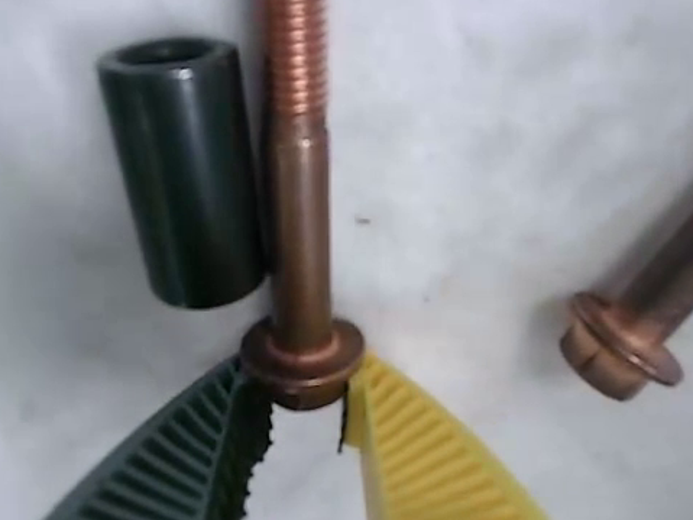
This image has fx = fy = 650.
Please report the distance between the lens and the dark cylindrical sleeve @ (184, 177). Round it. 9 cm
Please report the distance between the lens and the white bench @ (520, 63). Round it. 9 cm
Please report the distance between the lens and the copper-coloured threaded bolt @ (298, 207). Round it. 9 cm
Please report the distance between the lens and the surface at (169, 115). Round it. 8 cm
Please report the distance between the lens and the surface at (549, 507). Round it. 14 cm
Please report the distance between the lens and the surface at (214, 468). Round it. 9 cm
